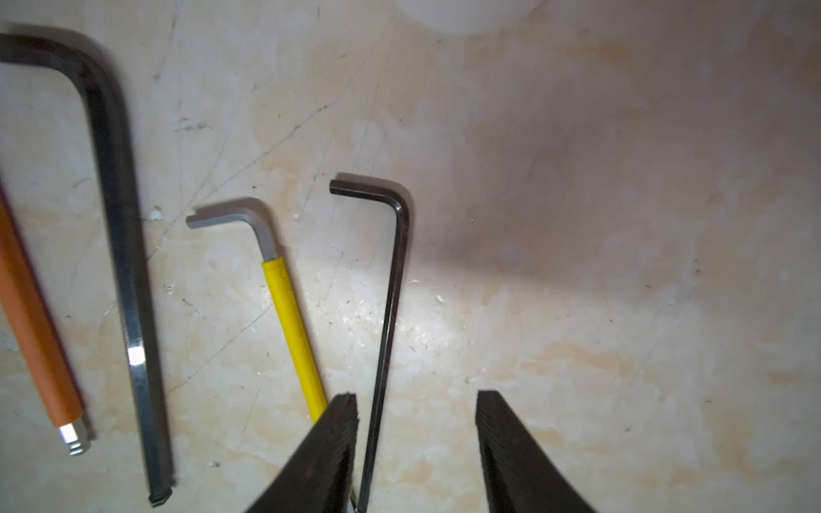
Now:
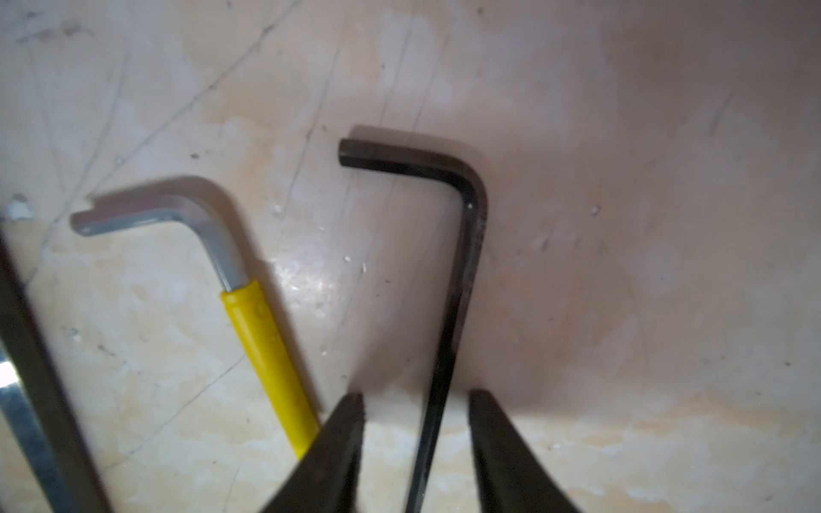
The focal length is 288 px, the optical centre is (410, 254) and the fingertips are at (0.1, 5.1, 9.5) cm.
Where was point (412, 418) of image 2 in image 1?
[374, 355]
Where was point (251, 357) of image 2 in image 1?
[275, 303]
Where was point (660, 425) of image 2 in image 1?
[538, 365]
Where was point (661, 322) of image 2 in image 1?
[523, 290]
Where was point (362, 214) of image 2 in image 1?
[342, 220]
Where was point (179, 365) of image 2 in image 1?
[229, 313]
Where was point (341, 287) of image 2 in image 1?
[329, 263]
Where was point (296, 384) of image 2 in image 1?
[300, 325]
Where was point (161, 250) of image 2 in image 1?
[229, 239]
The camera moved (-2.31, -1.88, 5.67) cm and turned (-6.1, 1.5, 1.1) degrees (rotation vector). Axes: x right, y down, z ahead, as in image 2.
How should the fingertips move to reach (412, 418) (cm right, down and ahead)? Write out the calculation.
Same point in image 1: (374, 355)
Lens distortion: small
With the camera's turn undone = (374, 355) rotated by (6.1, -1.5, -1.1) degrees = (369, 323)
Parallax in y = 323 − 418 = -95 px
Pixels from centre = 323 − 254 = 69 px
Depth = (focal length × move down − pixels from centre × move ahead) / parallax = (288 × (-1.88) − 69 × 5.67) / (-95) = (-541.44 − 391.23) / (-95) = -932.67 / (-95) = 9.8 cm
Right of the camera ≈ 0.1 cm
Down from the camera ≈ 5.2 cm
From the fingertips = (right, down, depth) − fingertips = (0.1, 5.2, 9.8) − (0.1, 5.1, 9.5) = (0.0, 0.1, 0.3) cm
If I closed now, would that point be between the fingertips? yes
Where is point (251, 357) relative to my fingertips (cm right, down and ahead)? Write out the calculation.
Same point in image 1: (275, 303)
Lens distortion: small
With the camera's turn undone = (275, 303) rotated by (6.1, -1.5, -1.1) degrees = (268, 275)
Parallax in y = 275 − 357 = -82 px
Pixels from centre = 275 − 254 = 21 px
Depth = (focal length × move down − pixels from centre × move ahead) / parallax = (288 × (-1.88) − 21 × 5.67) / (-82) = (-541.44 − 119.07) / (-82) = -660.51 / (-82) = 8.1 cm
Right of the camera ≈ -4.5 cm
Down from the camera ≈ 2.7 cm
From the fingertips = (right, down, depth) − fingertips = (-4.5, 2.7, 8.1) − (0.1, 5.1, 9.5) = (-4.6, -2.4, -1.4) cm
If I closed now, would that point be between the fingertips? no
